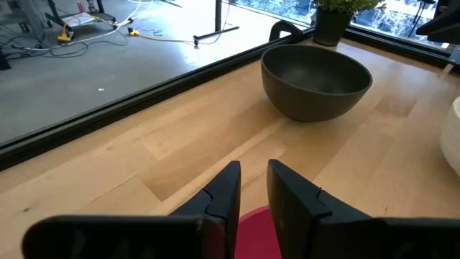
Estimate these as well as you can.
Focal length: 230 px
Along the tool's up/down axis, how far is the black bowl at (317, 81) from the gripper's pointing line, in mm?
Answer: 2 millimeters up
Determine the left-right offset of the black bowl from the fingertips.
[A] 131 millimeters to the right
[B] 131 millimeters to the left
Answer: A
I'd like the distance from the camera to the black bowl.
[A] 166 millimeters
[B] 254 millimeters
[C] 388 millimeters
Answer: C
